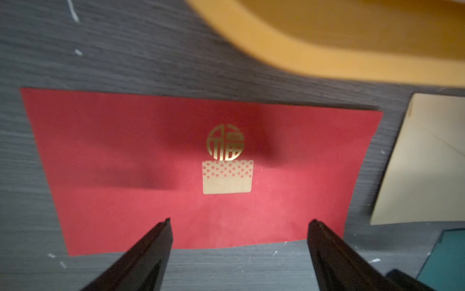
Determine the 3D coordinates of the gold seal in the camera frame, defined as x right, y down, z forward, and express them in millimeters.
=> (-11, 0, 107)
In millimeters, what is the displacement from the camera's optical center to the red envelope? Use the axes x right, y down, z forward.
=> (-70, 7, 102)
